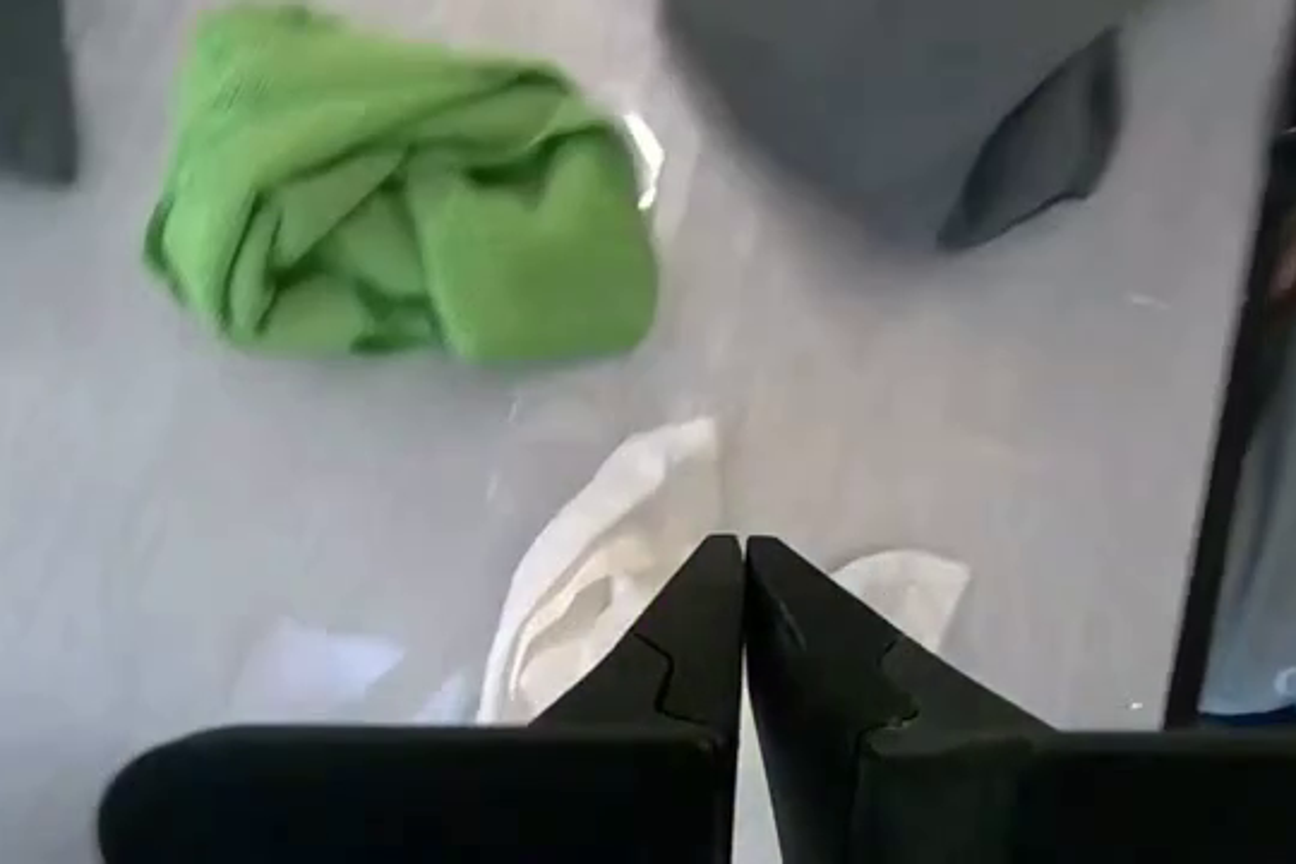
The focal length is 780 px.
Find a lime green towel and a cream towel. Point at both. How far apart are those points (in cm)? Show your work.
Lime green towel: at (397, 217), depth: about 24.2 cm
Cream towel: at (589, 565), depth: about 29.3 cm
Offset in the image plane: about 12.9 cm
Depth offset = 29.3 - 24.2 = 5.1 cm
Distance = sqrt(offset in the image plane^2 + depth offset^2) = sqrt(12.9^2 + 5.1^2) = 13.9 cm
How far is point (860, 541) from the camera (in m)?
0.310
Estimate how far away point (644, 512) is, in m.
0.297
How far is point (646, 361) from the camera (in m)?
0.298
